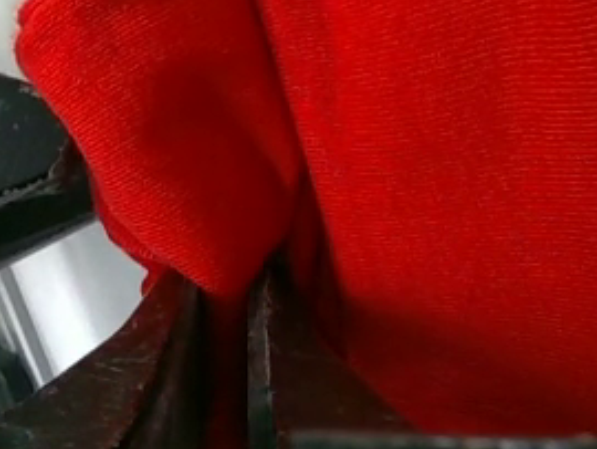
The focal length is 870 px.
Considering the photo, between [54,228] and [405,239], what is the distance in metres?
0.085

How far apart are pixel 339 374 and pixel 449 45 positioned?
0.133ft

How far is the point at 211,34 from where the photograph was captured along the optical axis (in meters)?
0.121

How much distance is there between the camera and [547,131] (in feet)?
0.318

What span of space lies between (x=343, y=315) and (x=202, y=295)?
0.022 metres

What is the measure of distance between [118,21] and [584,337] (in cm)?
7.2

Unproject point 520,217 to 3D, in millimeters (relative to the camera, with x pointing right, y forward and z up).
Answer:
(26, 104, 1)

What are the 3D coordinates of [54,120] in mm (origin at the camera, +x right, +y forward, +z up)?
(-38, 134, 16)

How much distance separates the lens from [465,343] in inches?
4.67

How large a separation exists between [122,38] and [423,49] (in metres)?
0.041

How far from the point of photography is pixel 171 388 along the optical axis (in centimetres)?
10.6

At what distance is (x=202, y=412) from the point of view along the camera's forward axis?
0.433 ft

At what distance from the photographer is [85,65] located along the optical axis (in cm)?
11.9

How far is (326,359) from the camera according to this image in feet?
0.323

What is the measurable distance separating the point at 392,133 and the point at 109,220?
2.07 inches

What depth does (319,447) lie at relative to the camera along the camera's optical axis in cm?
3.8

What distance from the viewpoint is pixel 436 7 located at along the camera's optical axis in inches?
4.02

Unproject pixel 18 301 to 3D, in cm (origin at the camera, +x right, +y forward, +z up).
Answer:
(-10.8, 33.3, -3.0)
